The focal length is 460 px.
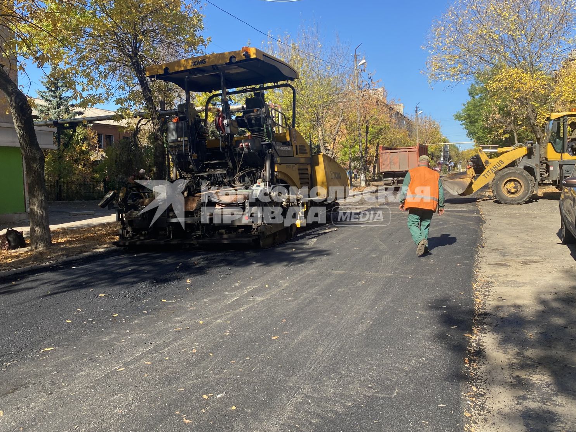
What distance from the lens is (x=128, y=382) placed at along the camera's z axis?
346cm

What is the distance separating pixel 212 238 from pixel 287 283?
2603 millimetres

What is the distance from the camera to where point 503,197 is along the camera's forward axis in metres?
15.6

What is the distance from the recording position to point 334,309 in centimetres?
508

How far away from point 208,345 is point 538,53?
19308 mm

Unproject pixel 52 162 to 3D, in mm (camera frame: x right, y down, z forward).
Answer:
(-11619, -2622, 22656)

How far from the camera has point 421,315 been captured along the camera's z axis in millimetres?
4799

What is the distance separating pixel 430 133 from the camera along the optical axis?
60291mm

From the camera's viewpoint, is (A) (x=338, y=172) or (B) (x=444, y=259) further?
(A) (x=338, y=172)

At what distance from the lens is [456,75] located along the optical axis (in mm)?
20191

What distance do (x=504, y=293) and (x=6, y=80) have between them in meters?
9.32

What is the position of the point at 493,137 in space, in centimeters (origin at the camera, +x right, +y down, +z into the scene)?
(1340, -511, 3026)

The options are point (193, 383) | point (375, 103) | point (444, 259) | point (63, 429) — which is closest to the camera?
point (63, 429)

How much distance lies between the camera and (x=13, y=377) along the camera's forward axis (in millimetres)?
3626

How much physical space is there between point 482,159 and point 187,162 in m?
11.4

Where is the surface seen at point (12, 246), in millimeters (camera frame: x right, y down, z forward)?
(-5683, 627, 9499)

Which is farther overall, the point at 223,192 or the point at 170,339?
the point at 223,192

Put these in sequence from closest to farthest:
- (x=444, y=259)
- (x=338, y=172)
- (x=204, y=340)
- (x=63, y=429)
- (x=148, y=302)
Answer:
1. (x=63, y=429)
2. (x=204, y=340)
3. (x=148, y=302)
4. (x=444, y=259)
5. (x=338, y=172)

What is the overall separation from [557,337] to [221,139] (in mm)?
6436

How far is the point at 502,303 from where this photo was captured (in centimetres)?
511

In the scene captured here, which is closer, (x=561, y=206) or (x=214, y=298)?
(x=214, y=298)

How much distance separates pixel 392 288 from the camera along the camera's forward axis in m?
5.82

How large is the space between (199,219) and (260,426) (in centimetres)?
586
